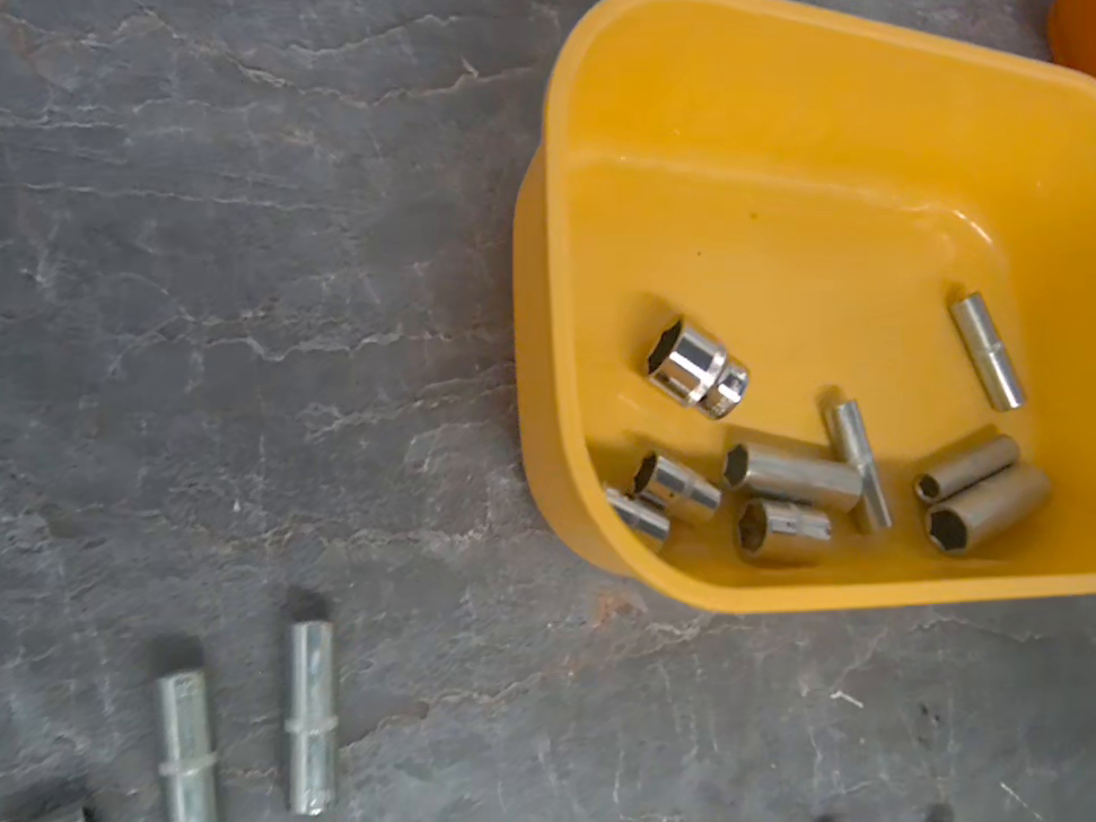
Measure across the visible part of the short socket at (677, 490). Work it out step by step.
Physical span ≈ 3.0 cm
Edge pixels: (638, 470), (715, 511)
Apparent span = √((715 − 638)² + (511 − 470)²) = 87 px
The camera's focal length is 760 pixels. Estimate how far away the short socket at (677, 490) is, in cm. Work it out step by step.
Depth = focal length × physical span ÷ apparent span = 760 × 3.0 ÷ 87 = 26.2 cm
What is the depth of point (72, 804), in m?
0.191
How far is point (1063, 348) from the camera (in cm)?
30.1
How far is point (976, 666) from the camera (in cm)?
29.7
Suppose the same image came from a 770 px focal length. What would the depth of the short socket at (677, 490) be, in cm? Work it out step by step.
Depth = focal length × physical span ÷ apparent span = 770 × 3.0 ÷ 87 = 26.6 cm
